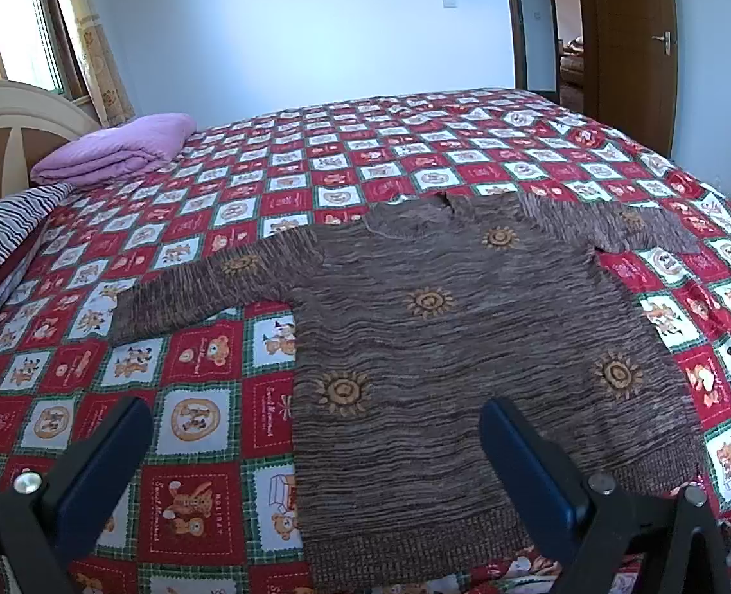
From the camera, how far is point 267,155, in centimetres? Around 94.8 cm.
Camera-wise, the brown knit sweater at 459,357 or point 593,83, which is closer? It looks like the brown knit sweater at 459,357 is nearer.
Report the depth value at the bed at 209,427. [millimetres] About 326 mm.
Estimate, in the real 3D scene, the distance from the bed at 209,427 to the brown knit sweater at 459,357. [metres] Somewhere around 0.245 m.
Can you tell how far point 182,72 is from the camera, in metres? 1.818 m or so.
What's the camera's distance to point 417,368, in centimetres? 36.6 cm from the camera.
